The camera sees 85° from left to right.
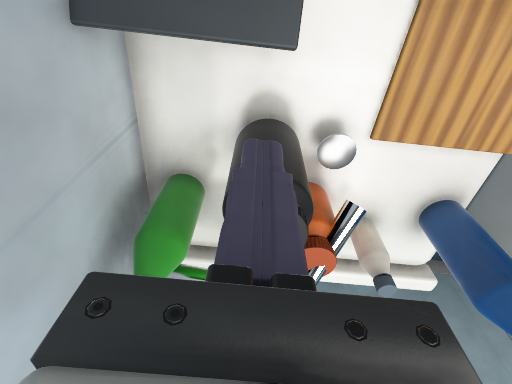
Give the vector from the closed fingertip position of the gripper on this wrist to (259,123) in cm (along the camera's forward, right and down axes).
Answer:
(19.0, 0.1, -6.4)

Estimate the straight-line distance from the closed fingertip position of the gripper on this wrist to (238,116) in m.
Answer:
0.223

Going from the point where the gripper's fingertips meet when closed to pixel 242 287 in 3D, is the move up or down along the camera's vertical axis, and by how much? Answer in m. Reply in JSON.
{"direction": "down", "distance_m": 0.045}

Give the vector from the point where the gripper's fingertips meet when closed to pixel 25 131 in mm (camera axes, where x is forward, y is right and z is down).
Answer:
(29, -165, -19)

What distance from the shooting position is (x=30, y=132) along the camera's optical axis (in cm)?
20.0

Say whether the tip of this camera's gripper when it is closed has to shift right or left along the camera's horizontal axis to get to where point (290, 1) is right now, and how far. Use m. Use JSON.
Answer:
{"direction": "right", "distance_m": 0.025}

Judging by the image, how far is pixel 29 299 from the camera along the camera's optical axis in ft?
0.704

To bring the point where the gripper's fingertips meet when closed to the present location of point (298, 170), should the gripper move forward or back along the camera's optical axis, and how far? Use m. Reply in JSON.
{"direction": "forward", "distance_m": 0.114}

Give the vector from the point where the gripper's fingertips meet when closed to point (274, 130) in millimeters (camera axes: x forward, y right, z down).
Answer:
(170, 19, -51)

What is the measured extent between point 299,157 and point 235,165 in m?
0.074

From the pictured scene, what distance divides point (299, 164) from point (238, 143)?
91 mm

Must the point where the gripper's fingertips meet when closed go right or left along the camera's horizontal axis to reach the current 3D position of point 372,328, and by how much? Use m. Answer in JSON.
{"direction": "right", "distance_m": 0.021}

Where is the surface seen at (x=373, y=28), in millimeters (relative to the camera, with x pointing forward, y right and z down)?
(311, 132, -183)

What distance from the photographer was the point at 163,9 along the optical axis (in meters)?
0.227

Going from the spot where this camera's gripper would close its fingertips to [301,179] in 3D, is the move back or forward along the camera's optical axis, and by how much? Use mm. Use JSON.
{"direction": "forward", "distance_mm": 103}

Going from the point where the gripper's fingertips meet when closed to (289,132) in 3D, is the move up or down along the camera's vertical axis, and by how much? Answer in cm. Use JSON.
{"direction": "up", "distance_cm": 5.2}

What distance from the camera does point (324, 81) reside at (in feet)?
1.132

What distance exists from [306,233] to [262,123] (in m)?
0.168

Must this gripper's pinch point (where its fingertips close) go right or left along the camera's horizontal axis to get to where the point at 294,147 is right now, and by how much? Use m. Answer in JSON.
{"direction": "right", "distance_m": 0.041}

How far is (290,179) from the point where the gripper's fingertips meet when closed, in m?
0.046
